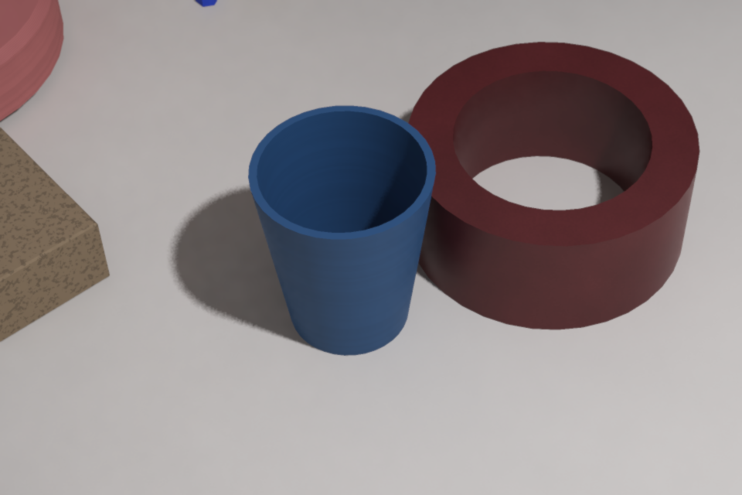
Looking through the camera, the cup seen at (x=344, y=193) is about 57.3 cm away.
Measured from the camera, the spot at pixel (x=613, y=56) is 60.7 cm away.
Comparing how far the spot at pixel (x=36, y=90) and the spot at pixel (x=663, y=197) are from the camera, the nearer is the spot at pixel (x=663, y=197).
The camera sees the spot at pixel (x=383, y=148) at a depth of 55.3 cm.
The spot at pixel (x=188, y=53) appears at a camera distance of 68.7 cm.
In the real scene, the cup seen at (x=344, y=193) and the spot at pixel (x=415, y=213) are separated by 6.4 cm, point to point.
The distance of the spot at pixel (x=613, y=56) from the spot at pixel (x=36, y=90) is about 25.2 cm.
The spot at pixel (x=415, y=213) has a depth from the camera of 51.4 cm.
